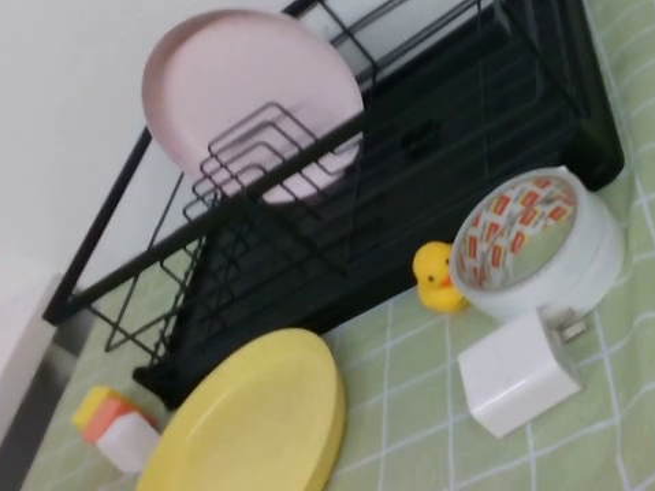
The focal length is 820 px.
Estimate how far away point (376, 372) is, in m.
0.488
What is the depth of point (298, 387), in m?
0.531
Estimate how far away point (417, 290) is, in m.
0.518
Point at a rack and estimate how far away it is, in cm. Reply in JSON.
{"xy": [482, 88], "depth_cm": 58.3}
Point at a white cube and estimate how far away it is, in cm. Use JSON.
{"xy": [518, 374], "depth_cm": 38.2}
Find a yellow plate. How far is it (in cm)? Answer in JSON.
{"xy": [260, 426], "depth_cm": 53.4}
